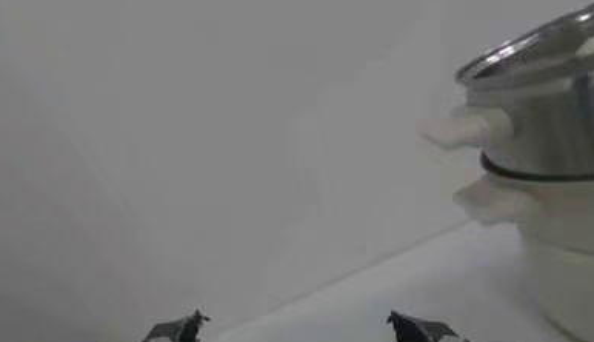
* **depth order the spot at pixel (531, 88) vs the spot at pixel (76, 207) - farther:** the spot at pixel (76, 207)
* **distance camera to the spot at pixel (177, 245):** 65 cm
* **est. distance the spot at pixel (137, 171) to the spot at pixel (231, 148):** 12 cm
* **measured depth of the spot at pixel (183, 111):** 62 cm
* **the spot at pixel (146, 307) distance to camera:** 66 cm
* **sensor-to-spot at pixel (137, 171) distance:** 63 cm
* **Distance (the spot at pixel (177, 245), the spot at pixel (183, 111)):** 17 cm
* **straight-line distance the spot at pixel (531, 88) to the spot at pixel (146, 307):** 54 cm
